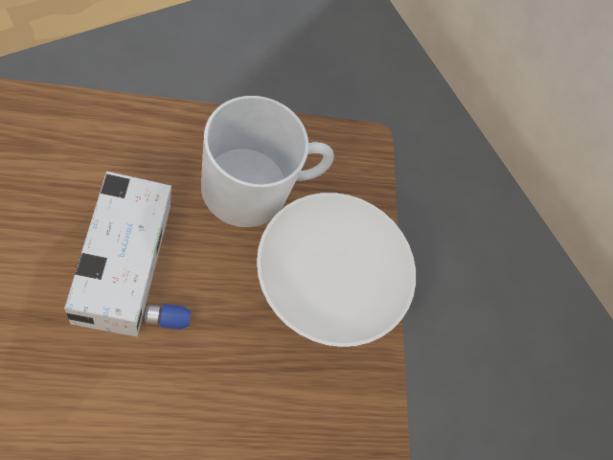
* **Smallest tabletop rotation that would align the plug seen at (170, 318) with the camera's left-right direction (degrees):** 3
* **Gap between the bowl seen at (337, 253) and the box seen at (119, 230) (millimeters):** 88
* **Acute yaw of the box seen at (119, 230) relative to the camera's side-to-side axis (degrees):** 82
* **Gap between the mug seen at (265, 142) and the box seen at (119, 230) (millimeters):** 32
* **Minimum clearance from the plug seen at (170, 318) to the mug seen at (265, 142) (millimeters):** 96
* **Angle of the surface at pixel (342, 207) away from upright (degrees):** 29
